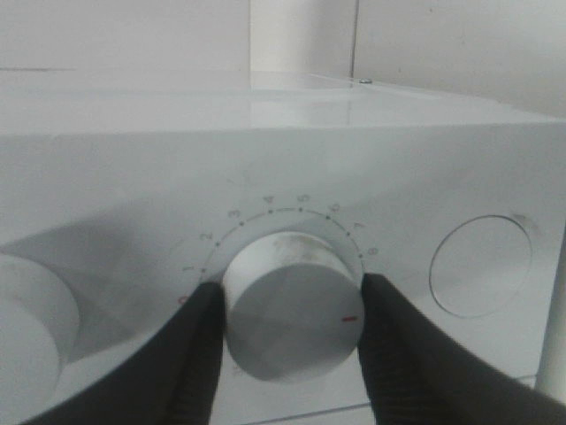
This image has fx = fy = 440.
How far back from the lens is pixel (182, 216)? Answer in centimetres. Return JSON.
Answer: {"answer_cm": 11.2}
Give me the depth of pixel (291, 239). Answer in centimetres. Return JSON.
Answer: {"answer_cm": 11.4}
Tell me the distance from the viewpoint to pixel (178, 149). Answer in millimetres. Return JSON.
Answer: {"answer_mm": 108}
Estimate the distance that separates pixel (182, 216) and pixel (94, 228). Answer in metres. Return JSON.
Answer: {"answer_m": 0.021}
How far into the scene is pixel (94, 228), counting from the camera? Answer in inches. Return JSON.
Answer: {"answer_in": 4.3}
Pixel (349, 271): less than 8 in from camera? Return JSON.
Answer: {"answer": true}
